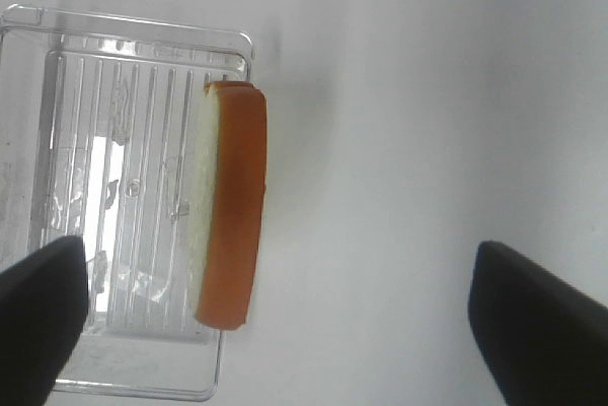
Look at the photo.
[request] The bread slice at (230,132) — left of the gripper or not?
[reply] yes
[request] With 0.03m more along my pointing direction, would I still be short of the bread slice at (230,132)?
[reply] yes
